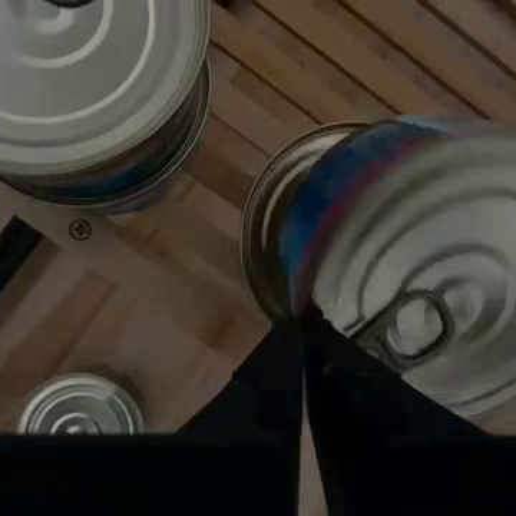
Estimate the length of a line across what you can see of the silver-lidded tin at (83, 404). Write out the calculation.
Real span: about 7.1 cm
Endpoints: (25, 404), (136, 404)
Apparent span = 136 - 25 = 111 px
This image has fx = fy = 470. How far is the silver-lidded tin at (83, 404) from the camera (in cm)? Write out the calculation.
Depth = focal length * real span / apparent span = 470 * 7.1 / 111 = 30.1 cm
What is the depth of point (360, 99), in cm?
21.6
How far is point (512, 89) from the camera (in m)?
0.227
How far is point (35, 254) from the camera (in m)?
0.343
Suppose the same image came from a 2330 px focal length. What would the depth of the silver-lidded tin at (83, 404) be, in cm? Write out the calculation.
Depth = focal length * real span / apparent span = 2330 * 7.1 / 111 = 149.0 cm
